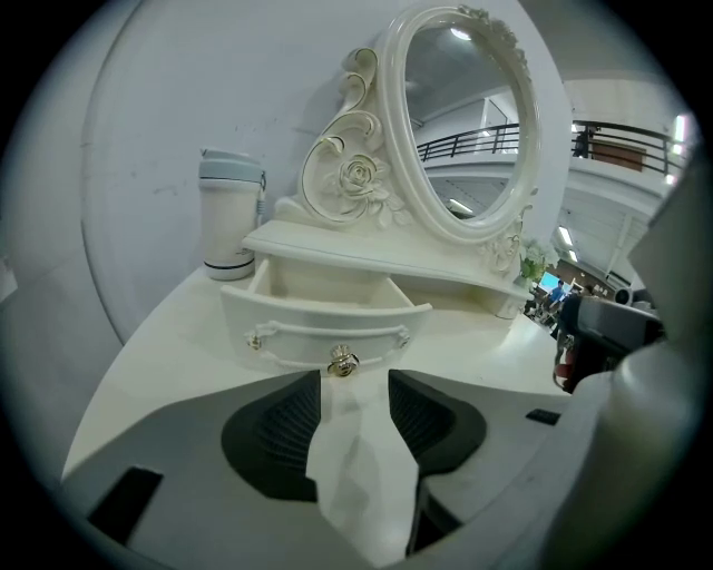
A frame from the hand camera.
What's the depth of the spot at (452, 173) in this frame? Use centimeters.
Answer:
Approximately 276.3 cm
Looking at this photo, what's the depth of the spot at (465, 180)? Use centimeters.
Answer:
Approximately 301.2 cm
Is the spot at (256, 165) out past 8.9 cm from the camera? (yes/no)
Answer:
Yes
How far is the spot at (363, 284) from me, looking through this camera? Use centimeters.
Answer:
Approximately 21.4 cm
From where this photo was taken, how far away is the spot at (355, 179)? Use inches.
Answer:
Approximately 9.1 in
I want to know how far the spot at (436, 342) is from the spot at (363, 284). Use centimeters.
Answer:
Approximately 15.0 cm
